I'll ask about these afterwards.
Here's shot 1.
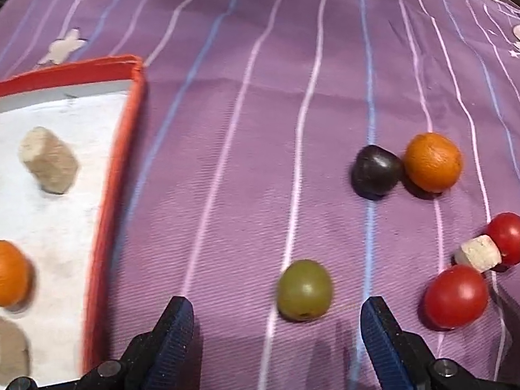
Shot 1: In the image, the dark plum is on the right.
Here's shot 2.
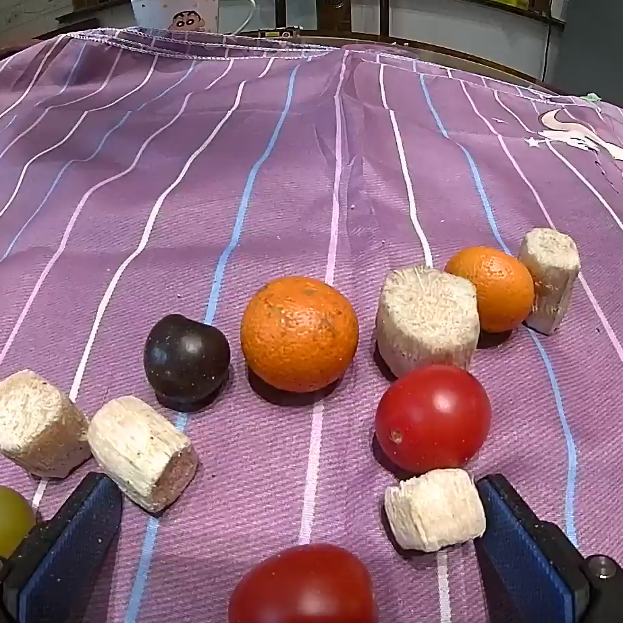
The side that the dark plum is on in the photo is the left.
